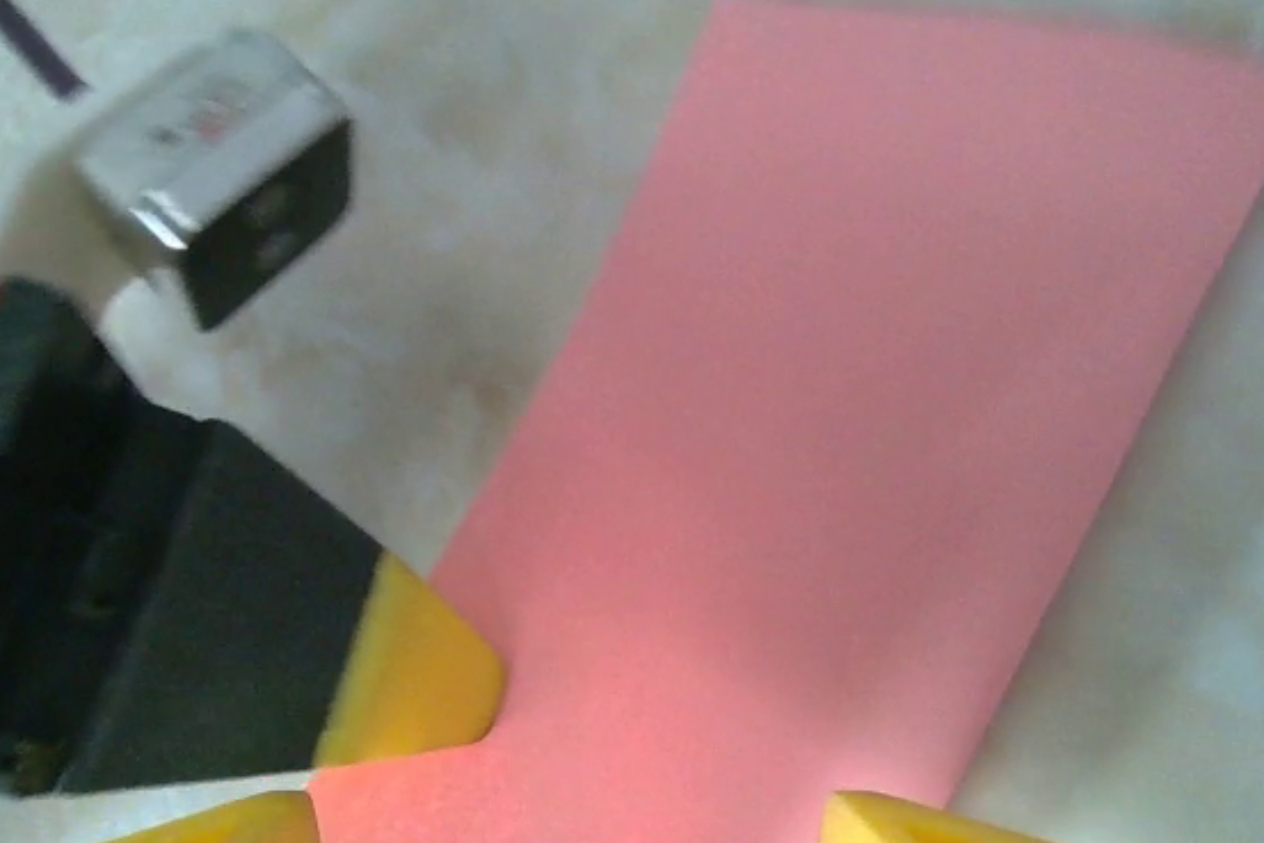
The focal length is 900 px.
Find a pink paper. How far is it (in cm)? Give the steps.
Location: (764, 544)
Endpoints: (542, 389), (1028, 639)
Apparent size = √((1028 - 542)² + (639 - 389)²) = 547 px
Actual size ≈ 10.6 cm
Depth = focal length × actual size / apparent size = 900 × 10.6 / 547 = 17.4 cm
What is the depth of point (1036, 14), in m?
0.16
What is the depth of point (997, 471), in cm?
14.7
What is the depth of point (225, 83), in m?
0.15
